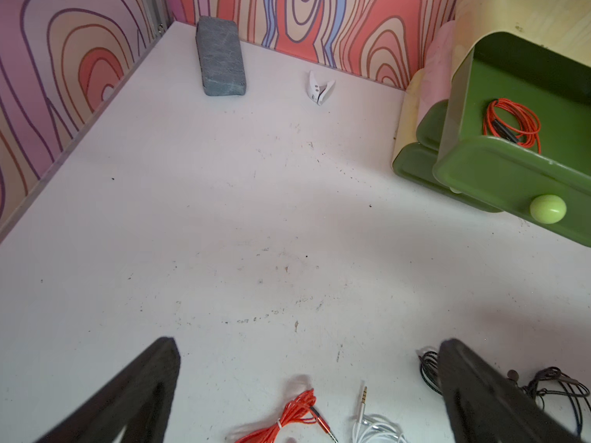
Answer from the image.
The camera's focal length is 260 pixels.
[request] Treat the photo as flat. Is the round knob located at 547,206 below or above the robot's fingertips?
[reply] above
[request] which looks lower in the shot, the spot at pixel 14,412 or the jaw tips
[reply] the spot at pixel 14,412
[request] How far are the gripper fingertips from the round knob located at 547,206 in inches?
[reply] 9.4
